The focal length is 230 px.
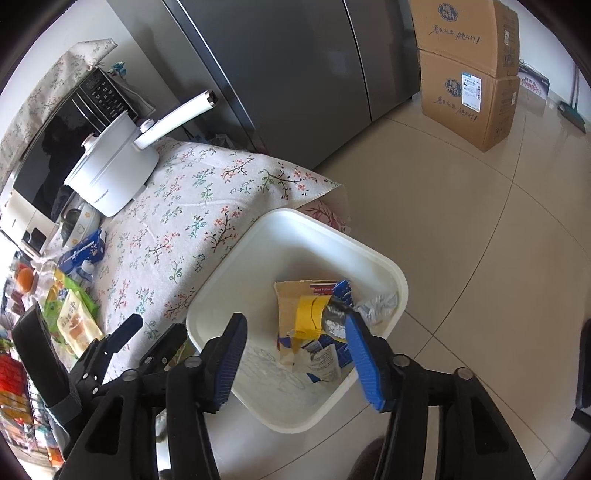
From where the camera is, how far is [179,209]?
31.9 centimetres

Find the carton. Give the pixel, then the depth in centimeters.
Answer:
[288,303], 42.7 centimeters

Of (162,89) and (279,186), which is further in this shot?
(162,89)

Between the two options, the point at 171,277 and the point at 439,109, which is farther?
the point at 439,109

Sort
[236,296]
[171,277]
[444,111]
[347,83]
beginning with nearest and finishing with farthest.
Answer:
[171,277] < [236,296] < [347,83] < [444,111]

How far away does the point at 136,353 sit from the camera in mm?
231

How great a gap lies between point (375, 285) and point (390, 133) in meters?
0.681

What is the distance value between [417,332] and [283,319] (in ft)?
0.936

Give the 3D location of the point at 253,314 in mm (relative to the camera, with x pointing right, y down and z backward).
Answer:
(-80, 99, -400)

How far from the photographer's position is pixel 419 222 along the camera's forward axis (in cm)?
52.0

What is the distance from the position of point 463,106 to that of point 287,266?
0.801 m

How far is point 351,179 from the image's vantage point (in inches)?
25.13

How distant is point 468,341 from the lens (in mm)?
366

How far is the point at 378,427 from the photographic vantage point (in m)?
0.355

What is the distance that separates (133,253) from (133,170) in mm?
212

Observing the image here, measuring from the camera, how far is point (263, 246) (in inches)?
13.19

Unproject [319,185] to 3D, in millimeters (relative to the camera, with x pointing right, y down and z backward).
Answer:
(32, -106, -312)

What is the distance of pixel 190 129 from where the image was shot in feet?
2.758

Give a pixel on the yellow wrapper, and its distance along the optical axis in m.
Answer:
(310, 314), 0.367 m
